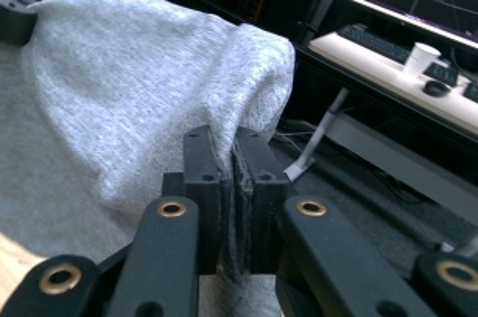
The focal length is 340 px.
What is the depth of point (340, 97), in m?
1.458
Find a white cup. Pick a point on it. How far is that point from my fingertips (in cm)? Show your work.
Where the fingertips would meet: at (217, 150), depth ≈ 11.2 cm
White cup: at (424, 56), depth ≈ 105.0 cm
Forward = object depth − fingertip depth = 105.0 − 11.2 = 93.8 cm
Right of the fingertips ≈ 72.1 cm
Down from the fingertips ≈ -23.7 cm
Distance = √(forward² + right² + down²) = √(93.8² + 72.1² + (-23.7)²) = 120.7 cm
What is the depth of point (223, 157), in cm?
10.3
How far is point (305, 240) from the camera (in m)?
0.062
